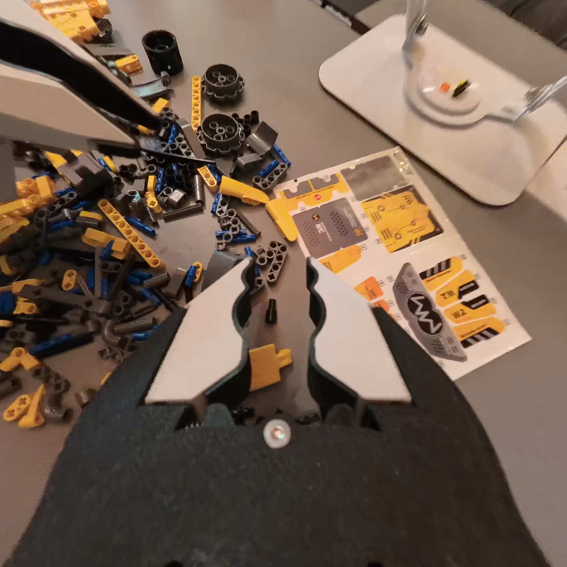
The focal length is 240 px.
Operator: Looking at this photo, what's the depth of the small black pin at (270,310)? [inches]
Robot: 6 in or so.
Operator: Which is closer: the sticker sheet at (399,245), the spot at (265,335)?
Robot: That would be the spot at (265,335).
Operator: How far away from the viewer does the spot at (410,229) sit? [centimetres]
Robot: It's about 20 cm away.
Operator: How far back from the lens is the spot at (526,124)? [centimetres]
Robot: Depth: 24 cm.
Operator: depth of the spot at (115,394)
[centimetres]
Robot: I'd say 6 cm.
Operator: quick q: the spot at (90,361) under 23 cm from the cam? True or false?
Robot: true
